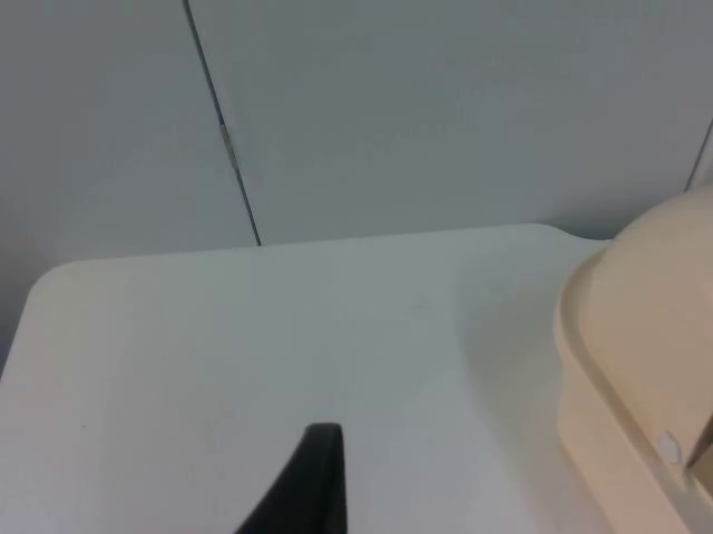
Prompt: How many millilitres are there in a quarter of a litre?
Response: 250 millilitres

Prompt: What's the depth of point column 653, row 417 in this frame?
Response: about 13.9 inches

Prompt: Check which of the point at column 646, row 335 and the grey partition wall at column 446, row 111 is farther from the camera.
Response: the grey partition wall

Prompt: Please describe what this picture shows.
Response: A mostly bare white table with rounded corners stands against a grey panelled surface, with a beige rounded object at the right and a dark gripper tip at the bottom.

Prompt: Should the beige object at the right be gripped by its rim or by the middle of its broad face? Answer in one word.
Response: Rim

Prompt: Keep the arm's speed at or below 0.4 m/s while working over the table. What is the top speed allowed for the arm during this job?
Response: 0.4 m/s

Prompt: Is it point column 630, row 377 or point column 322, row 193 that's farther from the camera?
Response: point column 322, row 193

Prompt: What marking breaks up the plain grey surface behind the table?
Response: Thin dark seam lines run down it, dividing it into panels.

